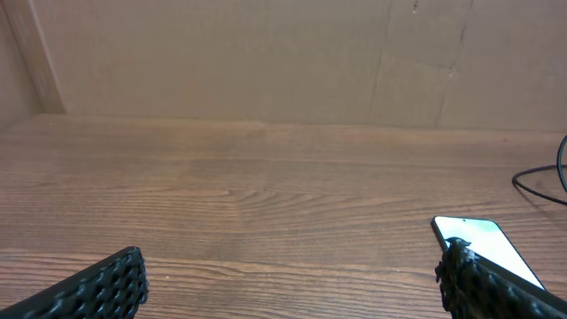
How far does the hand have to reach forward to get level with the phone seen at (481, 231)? 0.193m.
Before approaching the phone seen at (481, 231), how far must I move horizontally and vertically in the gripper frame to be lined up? Right by 0.232m and down by 0.151m.
